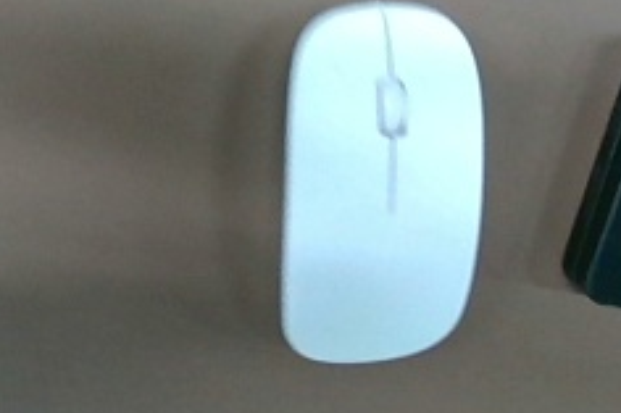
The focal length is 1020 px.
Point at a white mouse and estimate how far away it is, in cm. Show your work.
Pixel: (385, 88)
Edge pixels: (382, 3), (382, 359)
Span in the image = 359 - 3 = 356 px
True span: about 11.2 cm
Distance from the camera = focal length * true span / span in the image = 1020 * 11.2 / 356 = 32.1 cm
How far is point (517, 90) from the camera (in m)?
0.324
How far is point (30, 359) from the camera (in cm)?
31.9
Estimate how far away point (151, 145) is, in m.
0.308
